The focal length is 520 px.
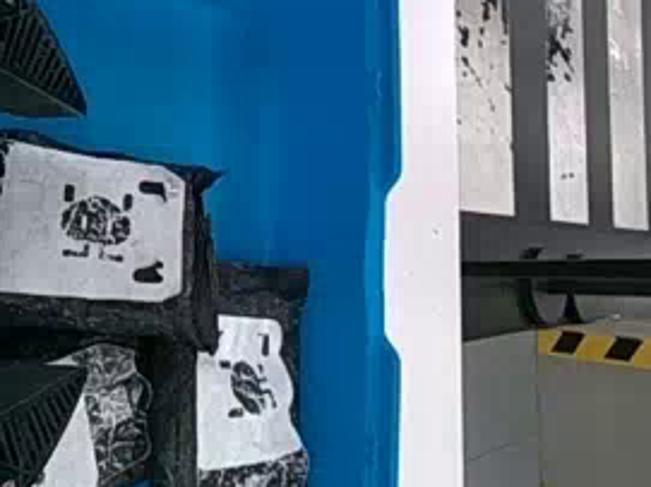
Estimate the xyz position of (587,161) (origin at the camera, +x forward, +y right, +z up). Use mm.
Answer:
(2646, 1244, 394)

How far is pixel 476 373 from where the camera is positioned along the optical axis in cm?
190.7

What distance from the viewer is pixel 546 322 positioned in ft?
7.322

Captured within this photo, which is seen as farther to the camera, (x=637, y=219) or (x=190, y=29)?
(x=637, y=219)

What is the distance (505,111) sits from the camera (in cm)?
211.5

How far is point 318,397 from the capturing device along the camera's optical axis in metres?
0.271

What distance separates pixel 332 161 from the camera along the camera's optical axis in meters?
0.274

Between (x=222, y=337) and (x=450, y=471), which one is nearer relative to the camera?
(x=222, y=337)

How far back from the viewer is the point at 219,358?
0.225 meters

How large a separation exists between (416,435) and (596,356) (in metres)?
1.926

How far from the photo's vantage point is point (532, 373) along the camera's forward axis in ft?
7.174

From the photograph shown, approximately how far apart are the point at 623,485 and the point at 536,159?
127.2 centimetres

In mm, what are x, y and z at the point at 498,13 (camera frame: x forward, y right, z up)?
(2116, 670, 908)

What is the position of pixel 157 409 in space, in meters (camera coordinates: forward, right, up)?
(0.216, -0.072, -0.071)

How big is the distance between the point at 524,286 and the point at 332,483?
2042 mm

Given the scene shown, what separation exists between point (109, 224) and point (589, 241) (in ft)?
9.096

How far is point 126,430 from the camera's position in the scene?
20.9cm

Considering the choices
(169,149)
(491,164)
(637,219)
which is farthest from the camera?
(637,219)

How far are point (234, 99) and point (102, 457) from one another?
188mm

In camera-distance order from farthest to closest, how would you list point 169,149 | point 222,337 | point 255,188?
1. point 255,188
2. point 169,149
3. point 222,337

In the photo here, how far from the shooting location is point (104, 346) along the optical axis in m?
0.204

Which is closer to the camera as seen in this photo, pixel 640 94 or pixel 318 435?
pixel 318 435

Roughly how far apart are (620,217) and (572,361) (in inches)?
46.29
